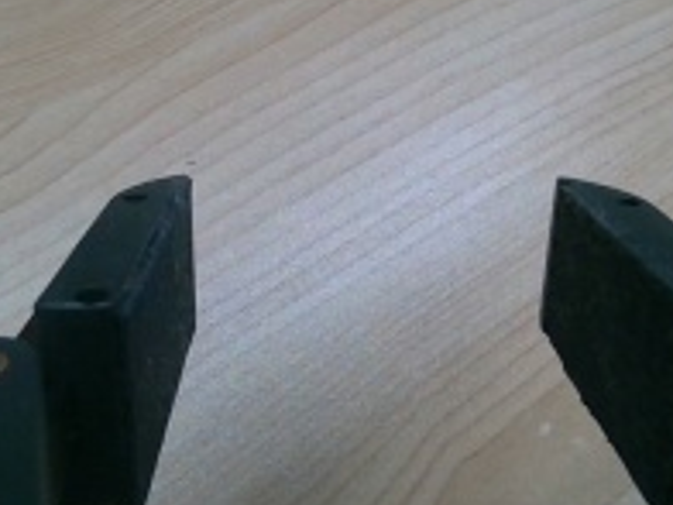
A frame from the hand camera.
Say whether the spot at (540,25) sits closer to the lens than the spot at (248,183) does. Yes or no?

No.

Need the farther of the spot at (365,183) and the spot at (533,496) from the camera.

The spot at (365,183), I'd say.

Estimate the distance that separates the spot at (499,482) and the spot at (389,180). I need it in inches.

About 2.7 inches, straight-line.

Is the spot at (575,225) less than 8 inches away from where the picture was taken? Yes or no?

Yes.

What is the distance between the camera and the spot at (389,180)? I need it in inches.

It's about 6.9 inches away.

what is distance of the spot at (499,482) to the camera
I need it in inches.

5.7 inches or so.

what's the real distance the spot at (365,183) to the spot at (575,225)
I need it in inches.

Roughly 3.2 inches.

